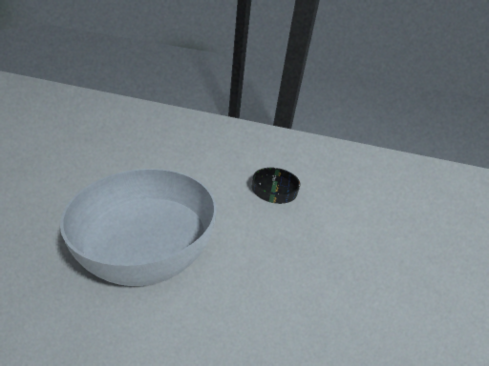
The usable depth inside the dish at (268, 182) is 1 centimeter.
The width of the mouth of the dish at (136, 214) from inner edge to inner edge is 13 centimeters.
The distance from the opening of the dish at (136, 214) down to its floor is 4 centimeters.
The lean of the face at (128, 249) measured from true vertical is 90 deg.
